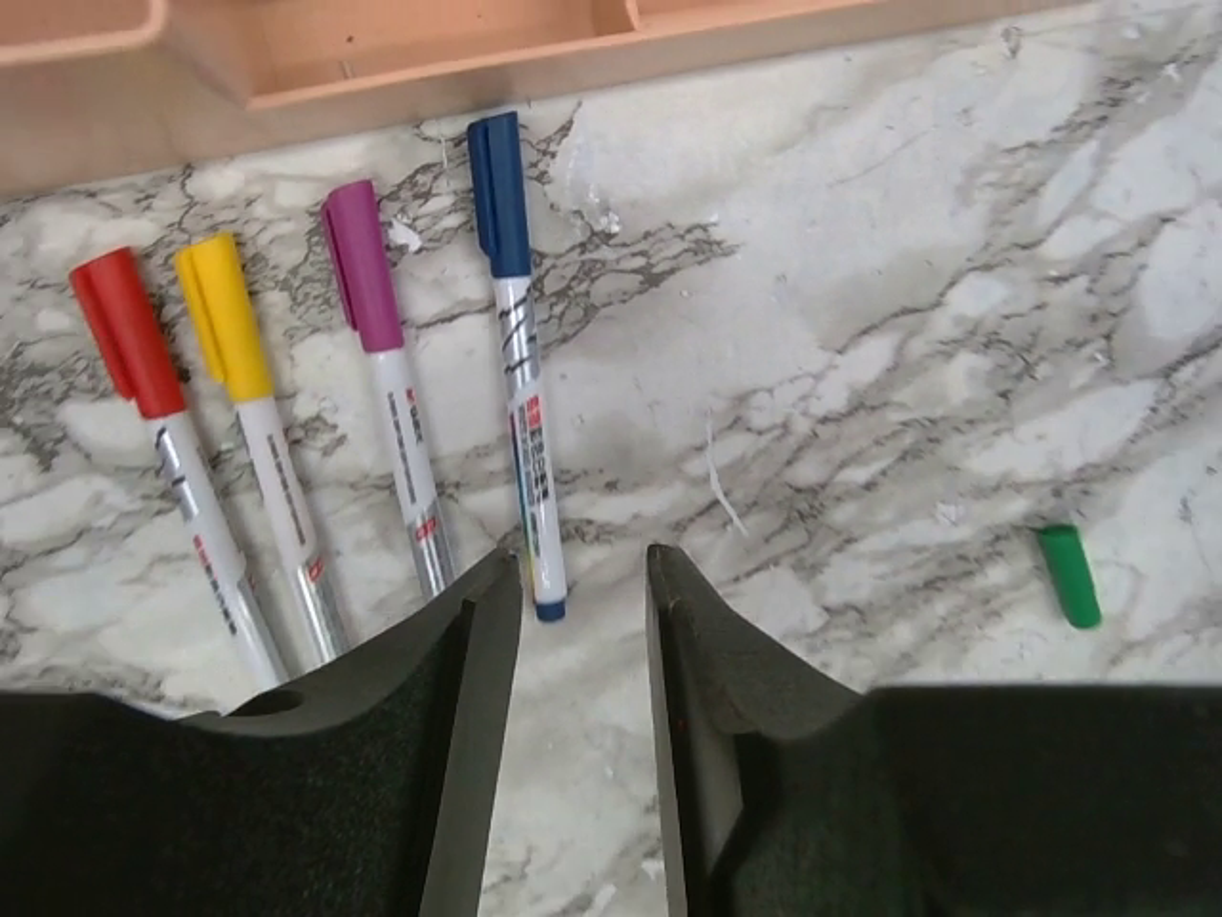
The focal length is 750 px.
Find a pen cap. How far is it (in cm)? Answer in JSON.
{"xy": [107, 287], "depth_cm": 17.6}
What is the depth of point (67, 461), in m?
0.193
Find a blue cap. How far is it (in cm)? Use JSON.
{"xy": [493, 144], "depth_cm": 18.6}
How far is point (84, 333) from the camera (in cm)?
18.7
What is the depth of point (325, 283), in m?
0.196
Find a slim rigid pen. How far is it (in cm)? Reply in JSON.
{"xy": [210, 268], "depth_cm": 17.9}
